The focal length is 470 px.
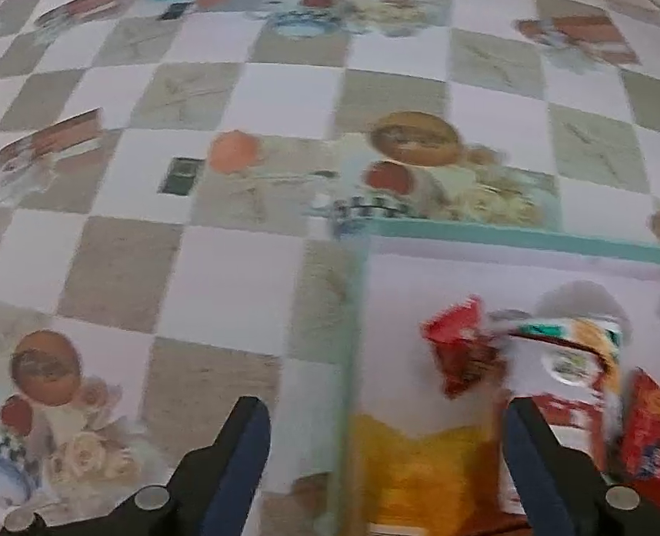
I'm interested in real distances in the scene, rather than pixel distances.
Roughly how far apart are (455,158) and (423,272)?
0.246ft

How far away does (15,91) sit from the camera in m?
0.307

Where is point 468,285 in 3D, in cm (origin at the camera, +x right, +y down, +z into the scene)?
(6.6, 0.8, 22.0)

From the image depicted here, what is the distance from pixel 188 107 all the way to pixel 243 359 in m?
0.165

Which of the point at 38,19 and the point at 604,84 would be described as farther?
the point at 38,19

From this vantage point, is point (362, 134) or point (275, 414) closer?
point (275, 414)

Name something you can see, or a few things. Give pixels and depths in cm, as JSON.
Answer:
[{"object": "shallow green-rimmed tray", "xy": [582, 247], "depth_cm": 20.5}, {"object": "yellow packet", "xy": [424, 534], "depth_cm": 13.9}, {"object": "small red packet", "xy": [462, 346], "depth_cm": 18.9}, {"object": "checkered worktop", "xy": [201, 250], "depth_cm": 23.8}]

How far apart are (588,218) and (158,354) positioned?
0.238 metres

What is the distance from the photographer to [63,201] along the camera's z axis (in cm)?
25.8

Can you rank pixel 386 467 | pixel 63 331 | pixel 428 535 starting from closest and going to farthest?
pixel 428 535 < pixel 386 467 < pixel 63 331

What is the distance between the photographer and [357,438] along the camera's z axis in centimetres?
18.1

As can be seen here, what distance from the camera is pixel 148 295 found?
230 mm

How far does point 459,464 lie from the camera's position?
0.153 metres

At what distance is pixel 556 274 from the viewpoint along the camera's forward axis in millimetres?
220

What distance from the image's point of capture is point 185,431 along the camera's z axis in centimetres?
20.3

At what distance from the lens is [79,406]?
20.9 centimetres

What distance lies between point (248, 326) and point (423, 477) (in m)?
0.109

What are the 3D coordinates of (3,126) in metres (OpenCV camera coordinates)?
(-0.256, -0.110, 0.291)
